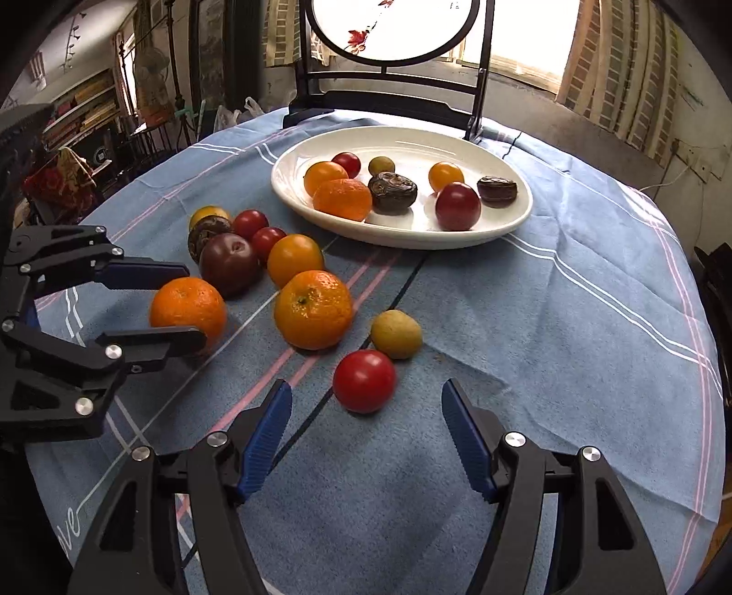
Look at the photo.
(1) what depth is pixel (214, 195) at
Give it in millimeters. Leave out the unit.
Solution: 269
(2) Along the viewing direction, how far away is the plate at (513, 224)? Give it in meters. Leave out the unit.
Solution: 0.182
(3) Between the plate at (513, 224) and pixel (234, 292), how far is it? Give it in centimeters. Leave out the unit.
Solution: 20.8
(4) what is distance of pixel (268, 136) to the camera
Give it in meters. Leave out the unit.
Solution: 0.397
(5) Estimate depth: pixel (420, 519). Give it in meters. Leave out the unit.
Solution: 0.101
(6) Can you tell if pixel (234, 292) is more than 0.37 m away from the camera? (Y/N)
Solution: N
